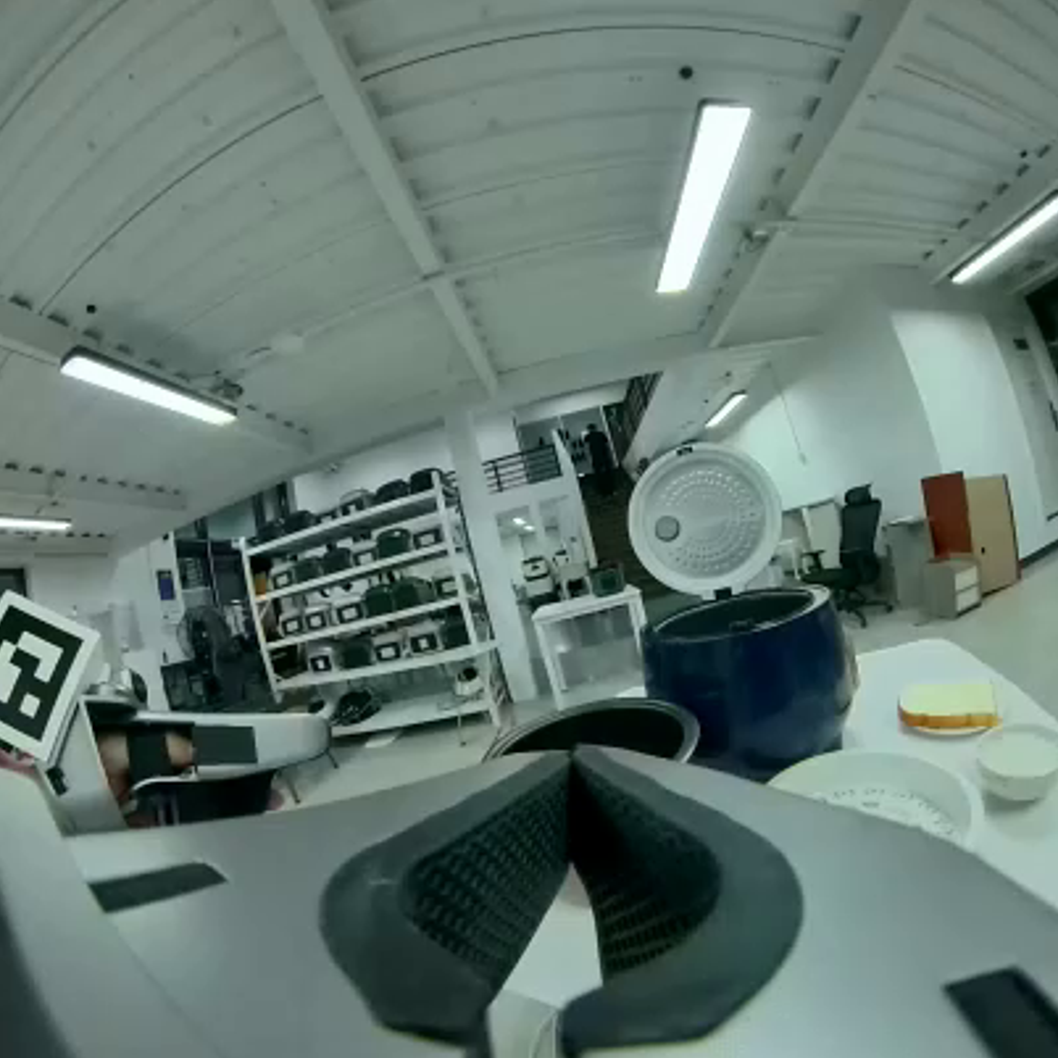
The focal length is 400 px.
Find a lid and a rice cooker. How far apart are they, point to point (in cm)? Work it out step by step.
Lid: pixel (706, 509), depth ~ 69.6 cm
Rice cooker: pixel (759, 664), depth ~ 41.2 cm
Offset in the image plane ~ 20.3 cm
Depth offset = 69.6 - 41.2 = 28.4 cm
Total distance = sqrt(offset in the image plane**2 + depth offset**2) = sqrt(20.3**2 + 28.4**2) = 34.9 cm
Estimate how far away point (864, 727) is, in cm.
47.4
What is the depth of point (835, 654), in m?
0.42
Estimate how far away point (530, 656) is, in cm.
352.2
